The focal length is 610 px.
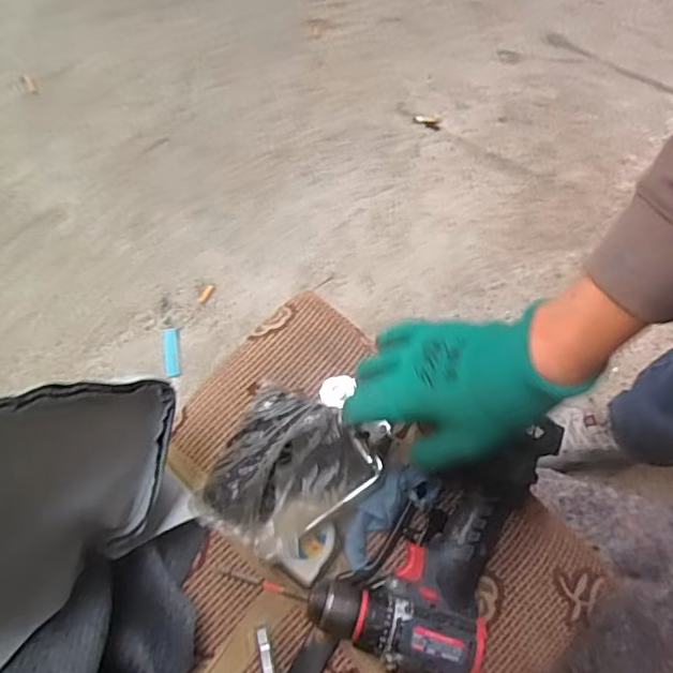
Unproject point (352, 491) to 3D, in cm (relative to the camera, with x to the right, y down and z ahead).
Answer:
(1.3, 13.1, 51.4)

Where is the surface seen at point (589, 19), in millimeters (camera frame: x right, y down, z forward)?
(515, -643, 1235)

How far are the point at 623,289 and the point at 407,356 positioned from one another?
0.513 ft

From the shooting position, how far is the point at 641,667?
0.532 m

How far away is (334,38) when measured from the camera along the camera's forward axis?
1.223 meters

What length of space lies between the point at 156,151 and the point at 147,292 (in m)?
0.284

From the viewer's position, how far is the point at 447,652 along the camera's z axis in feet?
1.512

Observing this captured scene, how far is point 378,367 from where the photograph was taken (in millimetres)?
480

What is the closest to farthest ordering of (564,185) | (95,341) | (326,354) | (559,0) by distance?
(326,354)
(95,341)
(564,185)
(559,0)

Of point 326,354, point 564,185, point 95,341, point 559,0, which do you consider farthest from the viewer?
point 559,0

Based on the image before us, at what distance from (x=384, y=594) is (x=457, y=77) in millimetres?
1014

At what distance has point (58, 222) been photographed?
1090 mm

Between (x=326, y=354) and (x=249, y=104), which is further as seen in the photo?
(x=249, y=104)

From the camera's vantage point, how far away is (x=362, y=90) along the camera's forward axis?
3.873ft

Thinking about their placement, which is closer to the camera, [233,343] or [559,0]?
[233,343]

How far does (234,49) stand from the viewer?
3.994 feet

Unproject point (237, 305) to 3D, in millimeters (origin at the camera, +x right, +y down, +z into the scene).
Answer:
(-170, -53, 1046)

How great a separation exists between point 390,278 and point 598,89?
0.575 m

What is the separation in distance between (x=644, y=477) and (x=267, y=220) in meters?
0.764

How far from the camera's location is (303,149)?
3.749ft

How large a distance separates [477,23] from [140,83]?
68.1cm

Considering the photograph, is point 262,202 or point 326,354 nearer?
point 326,354

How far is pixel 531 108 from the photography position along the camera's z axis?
3.832 feet
